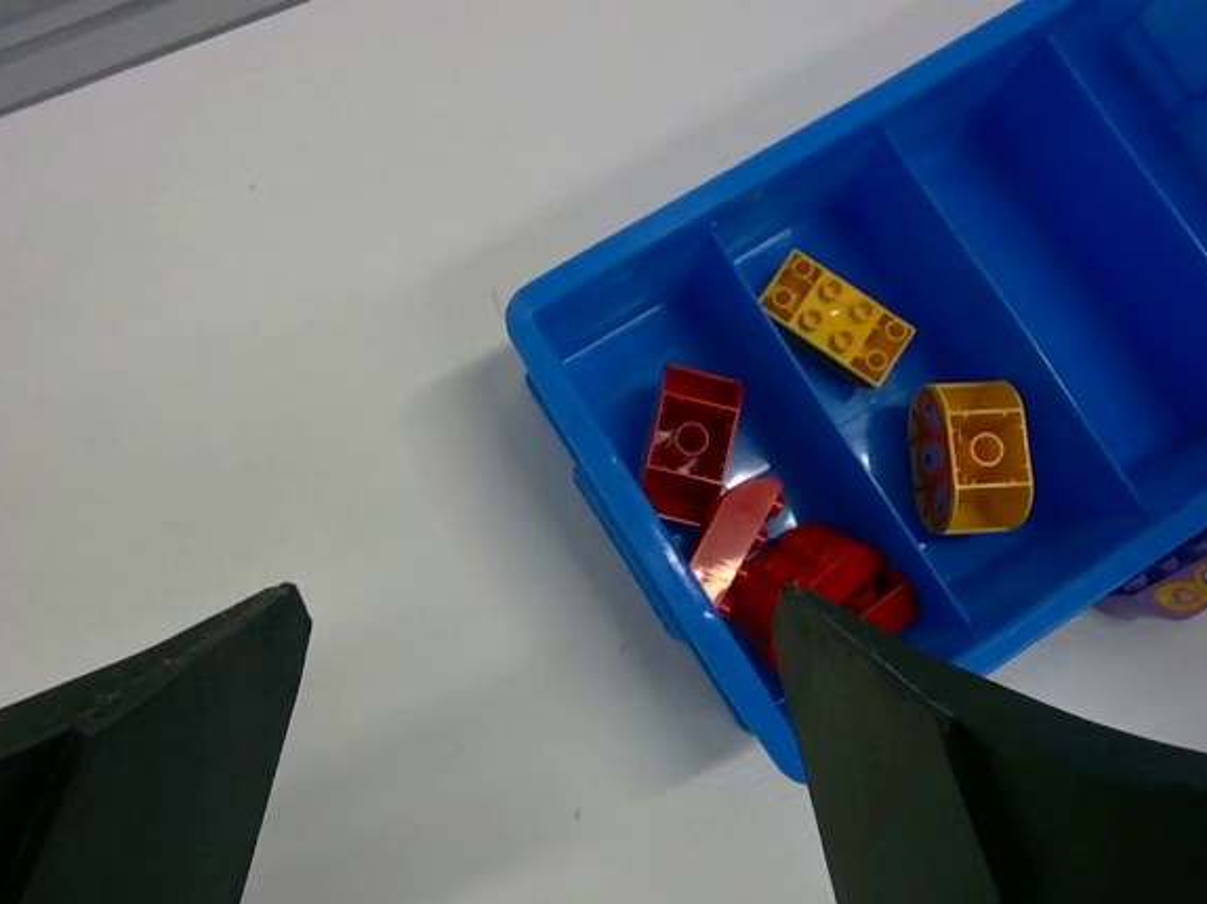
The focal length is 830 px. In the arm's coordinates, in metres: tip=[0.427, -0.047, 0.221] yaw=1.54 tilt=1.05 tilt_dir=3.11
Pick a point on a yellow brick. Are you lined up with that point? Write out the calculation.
Yellow brick: pixel (814, 305)
Where the gripper would land if it went straight down: (559, 633)
Error right in the picture ≈ 0.112 m
Error up in the picture ≈ 0.138 m
Picture right, in the arm's axes = (cos(yaw), sin(yaw)) = (cos(1.54), sin(1.54)) = (0.031, 1.000)
Picture up, in the arm's axes = (-sin(yaw), cos(yaw)) = (-1.000, 0.031)
Move = error right · picture right + error up · picture up = 0.112 · (0.031, 1.000) + 0.138 · (-1.000, 0.031) = (-0.135, 0.116) m
New position = tip + move = (0.427, -0.047) + (-0.135, 0.116) = (0.292, 0.069) m
Length of the move = √((-0.135)² + 0.116²) = 0.178 m
Lined up (within 0.02 m)? 0.178 ≥ 0.02, so no
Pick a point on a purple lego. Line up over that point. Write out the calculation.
Purple lego: pixel (1184, 583)
Where the gripper would land if it went straight down: (559, 633)
Error right in the picture ≈ 0.259 m
Error up in the picture ≈ 0.017 m
Picture right, in the arm's axes = (cos(yaw), sin(yaw)) = (cos(1.54), sin(1.54)) = (0.031, 1.000)
Picture up, in the arm's axes = (-sin(yaw), cos(yaw)) = (-1.000, 0.031)
Move = error right · picture right + error up · picture up = 0.259 · (0.031, 1.000) + 0.017 · (-1.000, 0.031) = (-0.009, 0.260) m
New position = tip + move = (0.427, -0.047) + (-0.009, 0.260) = (0.418, 0.213) m
Length of the move = √((-0.009)² + 0.260²) = 0.260 m
Lined up before moving (within 0.02 m)? 0.260 ≥ 0.02, so no
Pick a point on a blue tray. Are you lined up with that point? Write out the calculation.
Blue tray: pixel (1031, 194)
Where the gripper would land if it went straight down: (559, 633)
Error right in the picture ≈ 0.217 m
Error up in the picture ≈ 0.196 m
Picture right, in the arm's axes = (cos(yaw), sin(yaw)) = (cos(1.54), sin(1.54)) = (0.031, 1.000)
Picture up, in the arm's axes = (-sin(yaw), cos(yaw)) = (-1.000, 0.031)
Move = error right · picture right + error up · picture up = 0.217 · (0.031, 1.000) + 0.196 · (-1.000, 0.031) = (-0.189, 0.223) m
New position = tip + move = (0.427, -0.047) + (-0.189, 0.223) = (0.238, 0.176) m
Length of the move = √((-0.189)² + 0.223²) = 0.292 m
Lined up (within 0.02 m)? 0.292 ≥ 0.02, so no
